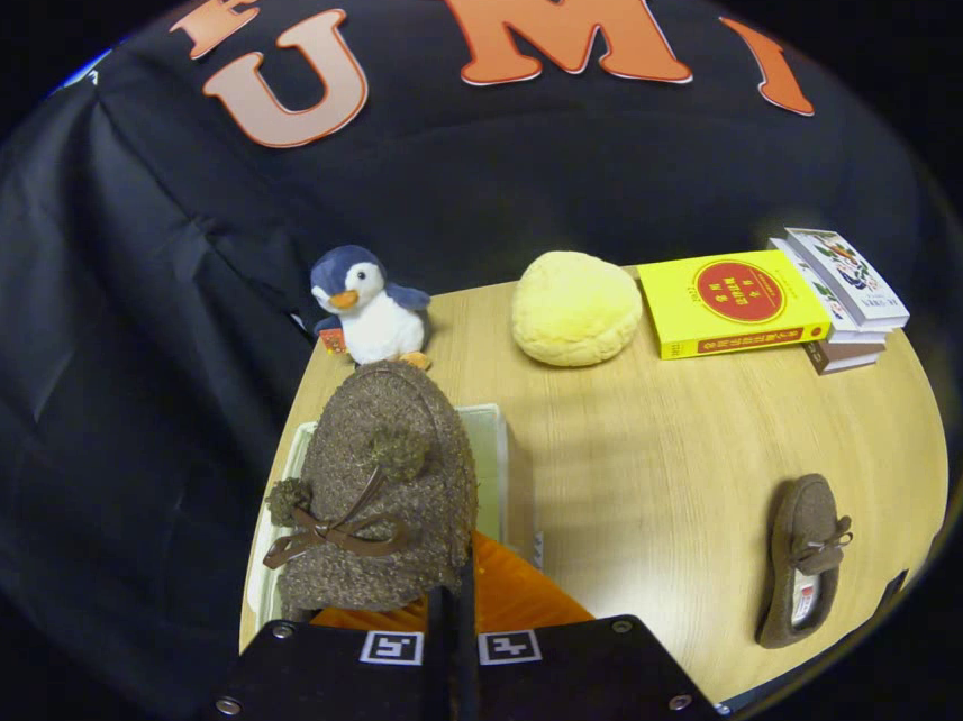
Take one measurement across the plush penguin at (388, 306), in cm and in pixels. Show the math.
Actual size ≈ 14.6 cm
Edge pixels: (321, 306), (426, 306)
Apparent size = 426 - 321 = 105 px
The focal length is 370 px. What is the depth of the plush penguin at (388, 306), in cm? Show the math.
Depth = focal length * actual size / apparent size = 370 * 14.6 / 105 = 51.4 cm
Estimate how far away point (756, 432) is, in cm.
33.4
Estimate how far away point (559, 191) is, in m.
0.522
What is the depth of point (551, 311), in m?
0.414
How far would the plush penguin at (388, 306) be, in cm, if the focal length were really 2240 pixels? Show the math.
Depth = focal length * actual size / apparent size = 2240 * 14.6 / 105 = 311.5 cm
